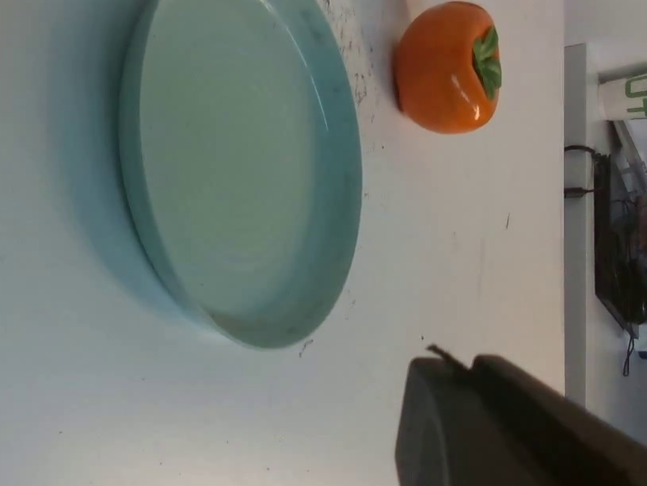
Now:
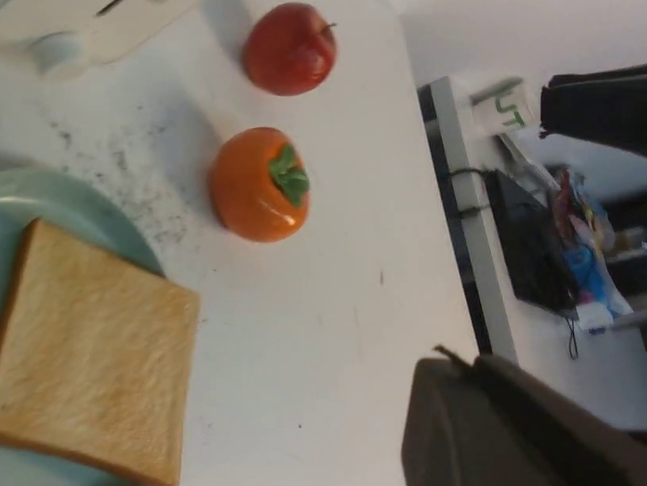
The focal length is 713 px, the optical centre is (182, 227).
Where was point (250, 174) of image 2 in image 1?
[451, 48]
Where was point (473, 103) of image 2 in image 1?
[600, 81]
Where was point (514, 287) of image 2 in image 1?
[596, 283]
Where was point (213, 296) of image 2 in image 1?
[376, 173]
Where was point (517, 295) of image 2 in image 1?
[597, 292]
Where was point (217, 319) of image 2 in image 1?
[375, 198]
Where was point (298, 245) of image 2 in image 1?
[449, 155]
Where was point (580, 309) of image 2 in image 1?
[643, 328]
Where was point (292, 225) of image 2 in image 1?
[475, 120]
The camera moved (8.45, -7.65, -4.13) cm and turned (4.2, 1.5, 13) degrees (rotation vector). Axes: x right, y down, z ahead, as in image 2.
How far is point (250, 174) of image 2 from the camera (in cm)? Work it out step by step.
Same point in image 1: (451, 48)
Lens distortion: small
Corrected for the turn = (451, 48) rotated by (-4.2, -1.5, -13) degrees = (385, 52)
Parallax in x = 385 − 250 = 135 px
Pixels from centre = 385 − 182 = 203 px
Depth = (focal length × move right − pixels from centre × move ahead) / parallax = (713 × 8.45 − 203 × (-4.13)) / 135 = (6024.85 − (-838.39)) / 135 = 6863.24 / 135 = 50.8 cm
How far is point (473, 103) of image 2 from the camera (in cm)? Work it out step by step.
Same point in image 1: (600, 81)
Lens distortion: small
Corrected for the turn = (600, 81) rotated by (-4.2, -1.5, -13) degrees = (533, 51)
Parallax in x = 533 − 473 = 60 px
Pixels from centre = 533 − 182 = 351 px
Depth = (focal length × move right − pixels from centre × move ahead) / parallax = (713 × 8.45 − 351 × (-4.13)) / 60 = (6024.85 − (-1449.63)) / 60 = 7474.48 / 60 = 124.6 cm
